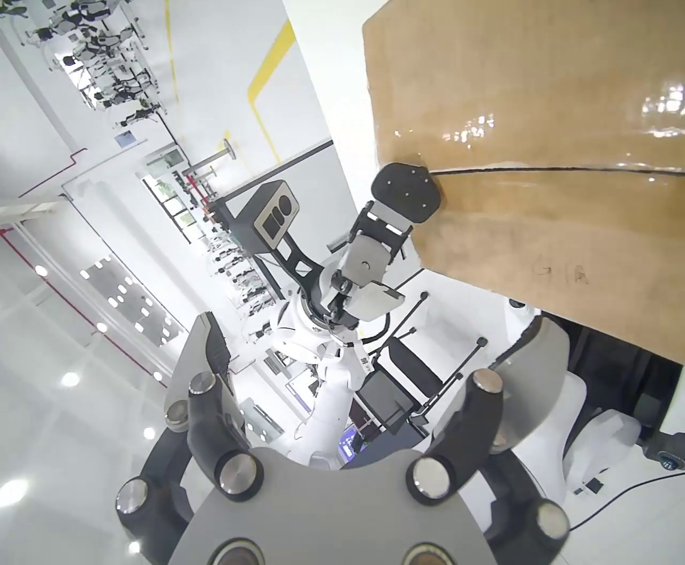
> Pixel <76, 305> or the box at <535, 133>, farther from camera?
The farther one is pixel <76, 305>.
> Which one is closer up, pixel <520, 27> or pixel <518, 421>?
That's pixel <518, 421>.
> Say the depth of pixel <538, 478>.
It's 14.4 in away.
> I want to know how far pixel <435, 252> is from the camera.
Close to 10.9 in.
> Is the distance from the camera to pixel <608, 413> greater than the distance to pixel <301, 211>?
No.
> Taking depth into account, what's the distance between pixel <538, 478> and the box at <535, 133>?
That's roughly 18.4 in.
